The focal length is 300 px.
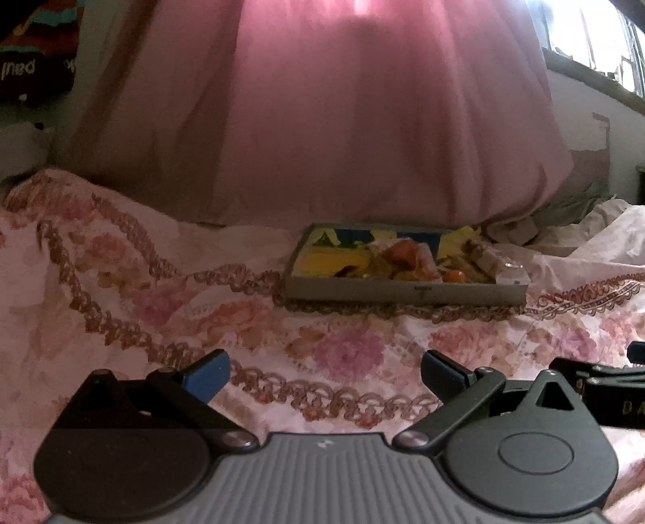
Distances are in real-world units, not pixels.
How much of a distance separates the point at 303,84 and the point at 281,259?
43.9cm

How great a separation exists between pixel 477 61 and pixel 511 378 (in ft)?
2.096

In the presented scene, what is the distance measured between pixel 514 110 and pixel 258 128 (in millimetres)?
593

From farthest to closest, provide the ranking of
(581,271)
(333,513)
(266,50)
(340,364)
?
(266,50)
(581,271)
(340,364)
(333,513)

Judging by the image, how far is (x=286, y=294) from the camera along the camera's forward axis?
39.9cm

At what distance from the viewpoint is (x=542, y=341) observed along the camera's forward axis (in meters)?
0.287

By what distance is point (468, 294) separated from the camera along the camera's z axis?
0.363 metres

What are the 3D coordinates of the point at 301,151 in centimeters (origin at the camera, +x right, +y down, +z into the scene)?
(-5.9, -30.9, 67.1)

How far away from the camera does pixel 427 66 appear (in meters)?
0.484

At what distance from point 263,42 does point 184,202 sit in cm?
47.8

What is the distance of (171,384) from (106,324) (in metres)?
0.365

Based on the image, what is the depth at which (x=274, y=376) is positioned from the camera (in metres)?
0.281

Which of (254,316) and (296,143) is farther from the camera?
(296,143)

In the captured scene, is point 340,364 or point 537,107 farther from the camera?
point 537,107

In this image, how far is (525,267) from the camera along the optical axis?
414 millimetres

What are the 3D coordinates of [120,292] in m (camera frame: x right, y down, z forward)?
(-0.309, 0.019, 0.372)

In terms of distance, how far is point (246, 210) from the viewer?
0.732 meters

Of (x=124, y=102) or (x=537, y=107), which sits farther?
(x=124, y=102)

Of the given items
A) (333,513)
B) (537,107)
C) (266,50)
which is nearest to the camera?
(333,513)

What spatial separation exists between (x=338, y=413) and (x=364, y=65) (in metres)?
0.724

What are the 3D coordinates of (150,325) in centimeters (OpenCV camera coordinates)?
(-23.8, 6.1, 35.2)

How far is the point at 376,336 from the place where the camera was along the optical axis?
0.337 metres

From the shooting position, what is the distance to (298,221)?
0.717 meters
